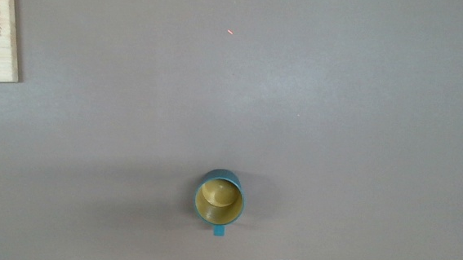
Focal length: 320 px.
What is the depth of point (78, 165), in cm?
62.1
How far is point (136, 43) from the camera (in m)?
0.584
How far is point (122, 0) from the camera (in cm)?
57.7
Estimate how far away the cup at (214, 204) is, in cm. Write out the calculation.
Actual size: about 9.7 cm
Edge pixels: (202, 219), (237, 177)
Size in the image = sqrt((237 - 202)^2 + (219 - 177)^2) = 55 px
Depth = focal length * actual size / size in the image = 320 * 9.7 / 55 = 56.4 cm
